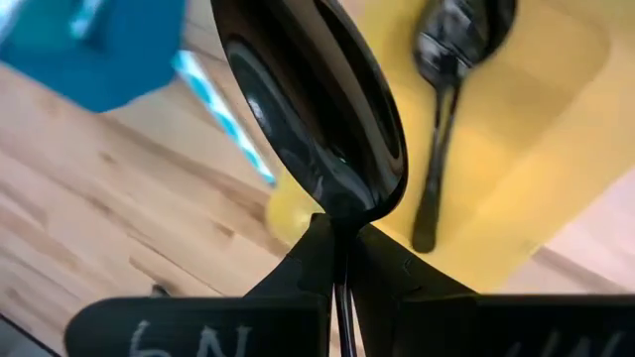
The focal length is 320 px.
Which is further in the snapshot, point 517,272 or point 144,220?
point 144,220

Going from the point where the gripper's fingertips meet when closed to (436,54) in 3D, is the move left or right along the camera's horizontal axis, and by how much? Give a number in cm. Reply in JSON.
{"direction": "right", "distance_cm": 5.5}

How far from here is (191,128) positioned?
0.279m

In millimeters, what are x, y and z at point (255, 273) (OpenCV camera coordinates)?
(-59, 96, 317)

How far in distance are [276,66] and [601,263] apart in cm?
24.5

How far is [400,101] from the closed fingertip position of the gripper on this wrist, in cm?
12.8

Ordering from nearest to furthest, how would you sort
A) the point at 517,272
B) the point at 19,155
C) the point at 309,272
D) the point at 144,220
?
the point at 309,272 < the point at 517,272 < the point at 144,220 < the point at 19,155

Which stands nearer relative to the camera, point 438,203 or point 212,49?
point 438,203

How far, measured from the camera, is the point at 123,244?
37.6 cm

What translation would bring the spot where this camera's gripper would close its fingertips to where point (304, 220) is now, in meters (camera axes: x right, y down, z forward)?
(-0.020, 0.020, 0.162)

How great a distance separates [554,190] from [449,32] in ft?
0.391

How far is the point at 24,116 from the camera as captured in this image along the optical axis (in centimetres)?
35.4

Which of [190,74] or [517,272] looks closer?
[517,272]

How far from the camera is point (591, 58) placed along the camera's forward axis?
16.8cm

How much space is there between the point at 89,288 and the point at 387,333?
20.19 inches

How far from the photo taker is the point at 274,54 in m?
0.079

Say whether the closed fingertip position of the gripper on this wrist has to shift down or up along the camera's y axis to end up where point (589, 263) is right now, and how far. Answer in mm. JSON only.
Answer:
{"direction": "down", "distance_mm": 39}

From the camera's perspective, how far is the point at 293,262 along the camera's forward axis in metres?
0.072

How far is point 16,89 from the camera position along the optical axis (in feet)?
1.123

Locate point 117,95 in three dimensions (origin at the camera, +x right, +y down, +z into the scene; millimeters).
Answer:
(-151, -61, 245)

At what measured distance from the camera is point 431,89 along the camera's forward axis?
7.87 inches

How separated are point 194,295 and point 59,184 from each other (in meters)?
0.209

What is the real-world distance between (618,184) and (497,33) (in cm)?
11.6

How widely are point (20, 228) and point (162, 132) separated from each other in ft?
1.100

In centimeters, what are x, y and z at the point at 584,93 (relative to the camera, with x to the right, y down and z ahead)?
(14.8, -4.5, 17.5)

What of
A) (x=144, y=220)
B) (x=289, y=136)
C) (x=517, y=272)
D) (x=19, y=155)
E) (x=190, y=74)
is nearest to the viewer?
(x=289, y=136)

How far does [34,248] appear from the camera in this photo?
453 millimetres
